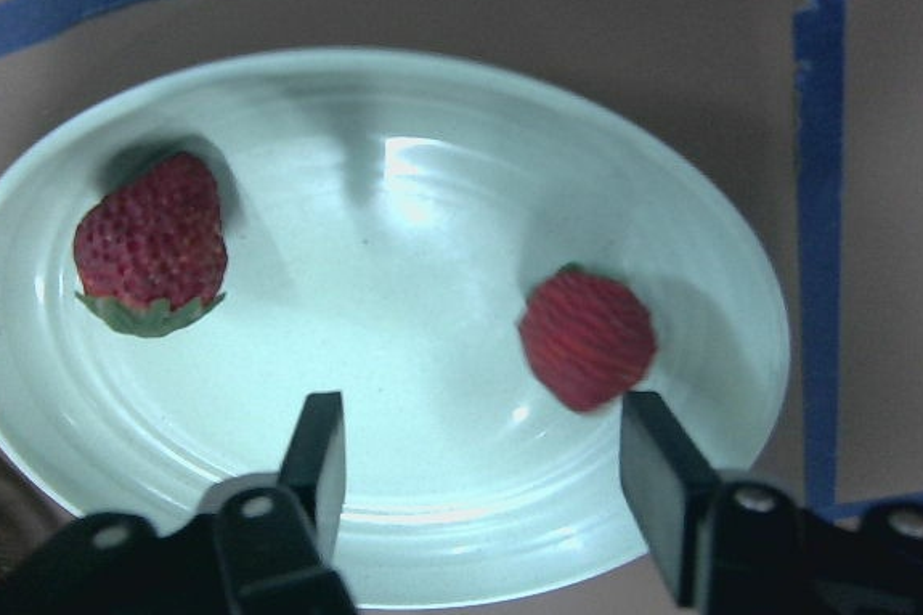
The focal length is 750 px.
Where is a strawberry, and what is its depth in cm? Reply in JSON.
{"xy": [148, 246], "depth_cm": 15.0}
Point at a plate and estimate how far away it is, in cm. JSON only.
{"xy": [405, 188], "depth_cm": 16.3}
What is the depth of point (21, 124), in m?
0.163
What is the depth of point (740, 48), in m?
0.148
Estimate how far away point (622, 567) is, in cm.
28.5
